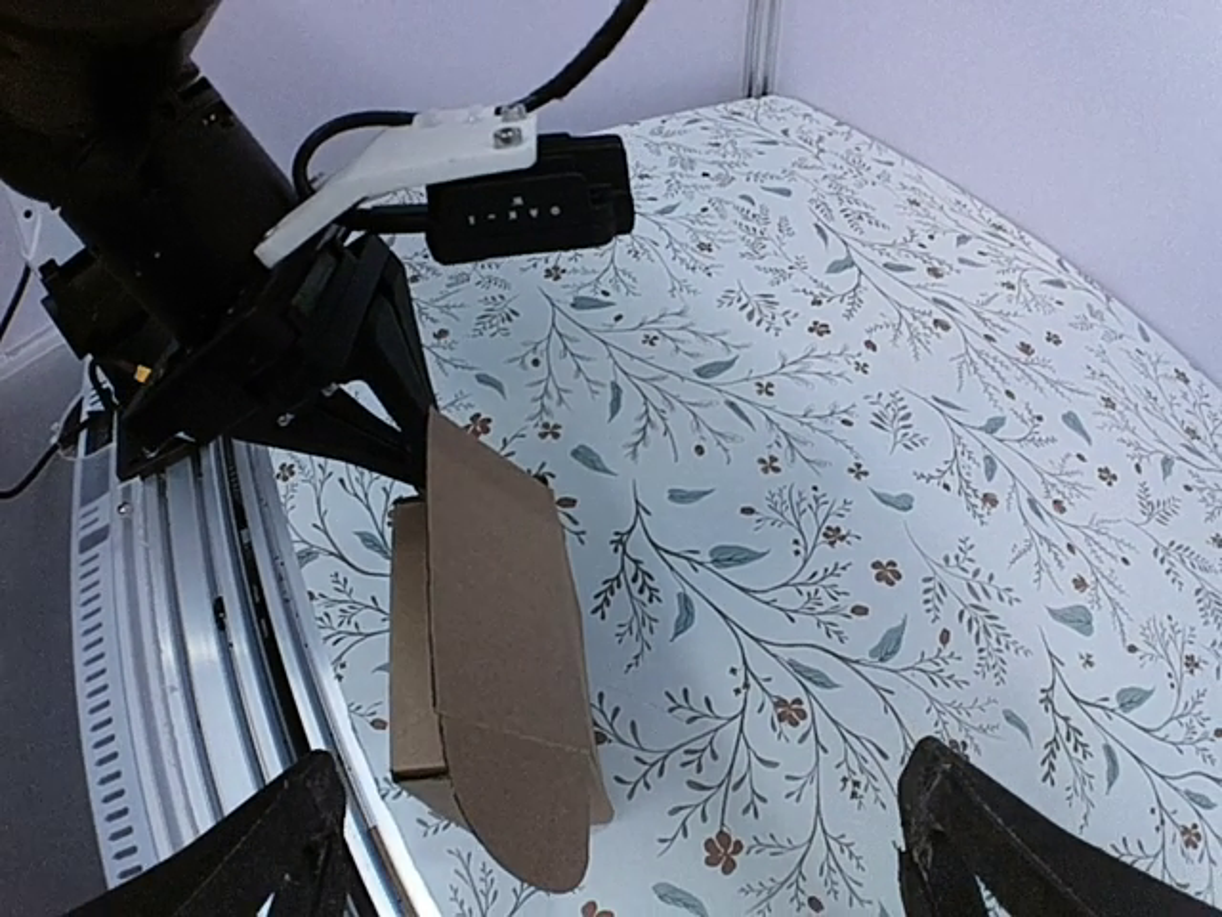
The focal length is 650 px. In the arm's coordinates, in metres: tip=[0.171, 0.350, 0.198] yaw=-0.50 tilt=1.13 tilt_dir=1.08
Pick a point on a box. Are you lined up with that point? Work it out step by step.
Box: at (489, 692)
Where the gripper would land if it went straight down: (634, 868)
Gap right in the picture: about -0.035 m
Gap up in the picture: about 0.035 m
Picture right, in the arm's axes = (cos(yaw), sin(yaw)) = (cos(-0.50), sin(-0.50)) = (0.878, -0.479)
Picture up, in the arm's axes = (-sin(yaw), cos(yaw)) = (0.479, 0.878)
Move = gap right * picture right + gap up * picture up = -0.035 * (0.878, -0.479) + 0.035 * (0.479, 0.878) = (-0.014, 0.047) m
Goal = tip + move = (0.171, 0.350) + (-0.014, 0.047) = (0.157, 0.397) m
Length of the move = sqrt((-0.014)^2 + 0.047^2) = 0.049 m
Lined up (within 0.02 m)? 0.049 >= 0.02, so no
